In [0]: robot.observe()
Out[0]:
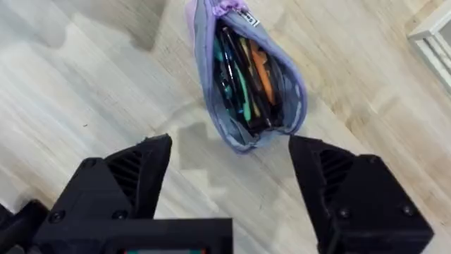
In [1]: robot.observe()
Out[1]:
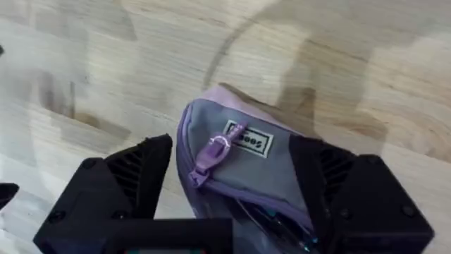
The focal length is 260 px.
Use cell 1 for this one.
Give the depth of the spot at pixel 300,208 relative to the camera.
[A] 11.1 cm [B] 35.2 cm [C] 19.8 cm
[C] 19.8 cm

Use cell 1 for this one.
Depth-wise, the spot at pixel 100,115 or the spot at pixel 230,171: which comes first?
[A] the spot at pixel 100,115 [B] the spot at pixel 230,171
[B] the spot at pixel 230,171

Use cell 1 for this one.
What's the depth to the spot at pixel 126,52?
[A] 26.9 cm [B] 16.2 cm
[A] 26.9 cm

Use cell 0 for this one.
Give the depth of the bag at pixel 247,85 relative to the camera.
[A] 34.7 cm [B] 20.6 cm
[A] 34.7 cm

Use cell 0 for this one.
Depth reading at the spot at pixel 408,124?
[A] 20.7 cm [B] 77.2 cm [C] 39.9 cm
[C] 39.9 cm

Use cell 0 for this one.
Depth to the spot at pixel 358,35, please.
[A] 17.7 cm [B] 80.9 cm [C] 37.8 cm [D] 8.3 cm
[C] 37.8 cm

